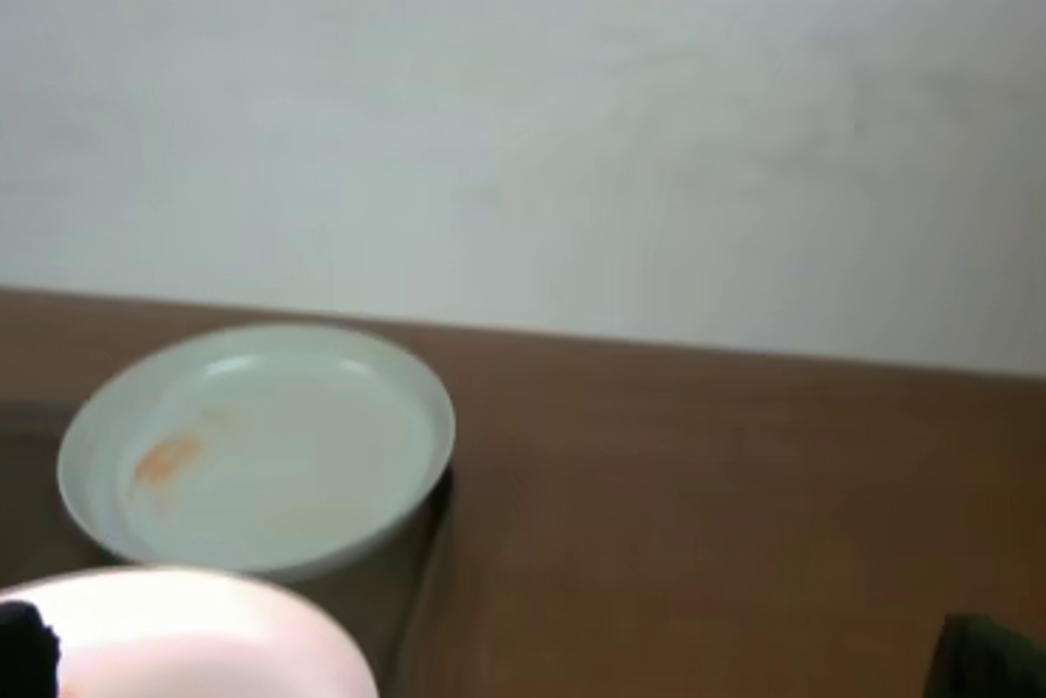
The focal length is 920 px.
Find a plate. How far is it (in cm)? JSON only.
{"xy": [254, 457], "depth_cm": 47.3}
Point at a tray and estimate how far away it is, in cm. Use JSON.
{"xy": [23, 547], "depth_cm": 41.0}
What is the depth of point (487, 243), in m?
0.63
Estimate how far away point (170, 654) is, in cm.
34.3
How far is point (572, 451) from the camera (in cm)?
50.3
